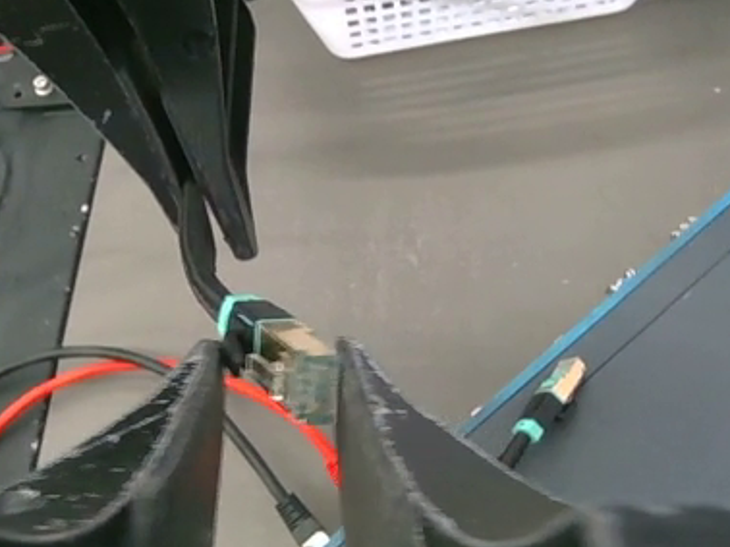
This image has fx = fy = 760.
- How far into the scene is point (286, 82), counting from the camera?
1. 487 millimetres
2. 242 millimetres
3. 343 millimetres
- 1
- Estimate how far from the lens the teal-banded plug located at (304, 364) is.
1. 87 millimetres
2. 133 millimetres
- 2
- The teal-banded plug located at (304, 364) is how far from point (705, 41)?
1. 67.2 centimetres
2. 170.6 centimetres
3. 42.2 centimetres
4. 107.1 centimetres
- 3
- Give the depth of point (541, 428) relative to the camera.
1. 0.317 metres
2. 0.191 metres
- 1
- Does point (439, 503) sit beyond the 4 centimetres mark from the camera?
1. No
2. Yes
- 2
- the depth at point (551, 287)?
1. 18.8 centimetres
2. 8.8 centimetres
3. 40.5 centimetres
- 3
